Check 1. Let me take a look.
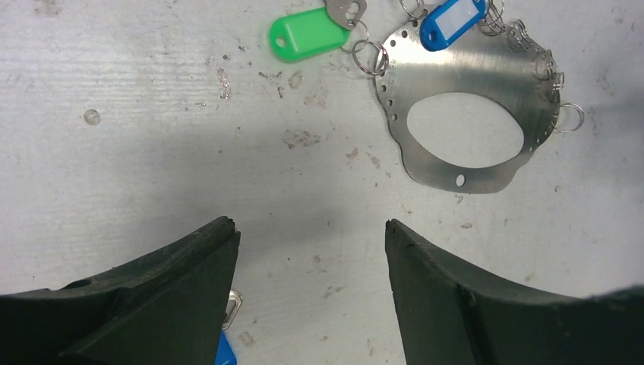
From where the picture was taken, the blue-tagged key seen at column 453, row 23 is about 0.205 m away.
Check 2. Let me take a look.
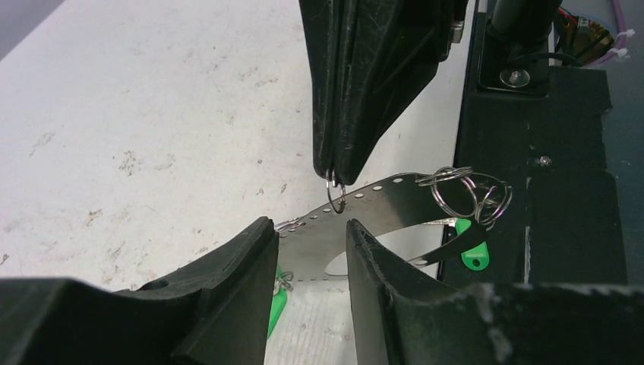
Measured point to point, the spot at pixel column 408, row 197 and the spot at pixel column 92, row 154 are 0.404 m apart.
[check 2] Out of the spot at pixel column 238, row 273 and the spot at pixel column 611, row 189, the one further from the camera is the spot at pixel column 611, row 189.
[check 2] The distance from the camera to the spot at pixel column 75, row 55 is 0.506 m.
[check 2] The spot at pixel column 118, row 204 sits 0.353 m from the camera.
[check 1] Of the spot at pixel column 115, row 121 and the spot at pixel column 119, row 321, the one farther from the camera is the spot at pixel column 115, row 121.
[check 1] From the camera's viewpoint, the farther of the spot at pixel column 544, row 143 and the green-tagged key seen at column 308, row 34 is the spot at pixel column 544, row 143.
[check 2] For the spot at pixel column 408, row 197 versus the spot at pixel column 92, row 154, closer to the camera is the spot at pixel column 408, row 197.
